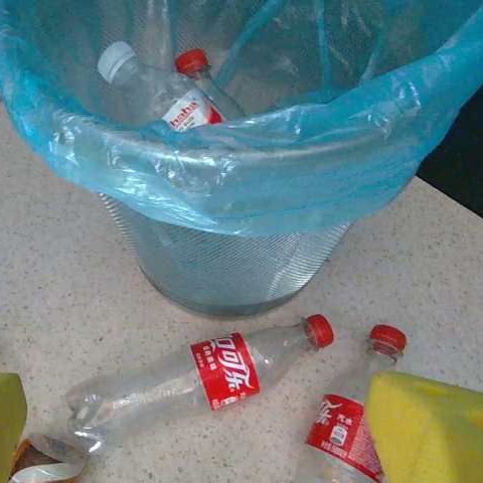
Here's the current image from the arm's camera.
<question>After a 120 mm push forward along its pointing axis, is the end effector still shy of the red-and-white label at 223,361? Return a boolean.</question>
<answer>true</answer>
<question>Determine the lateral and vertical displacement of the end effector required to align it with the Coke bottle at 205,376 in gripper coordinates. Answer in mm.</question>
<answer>right 12, then down 169</answer>
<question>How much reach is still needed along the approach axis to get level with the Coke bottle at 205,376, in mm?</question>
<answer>176</answer>
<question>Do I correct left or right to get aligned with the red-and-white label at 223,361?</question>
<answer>right</answer>
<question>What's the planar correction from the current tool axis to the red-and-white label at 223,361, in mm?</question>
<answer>right 27, then down 161</answer>
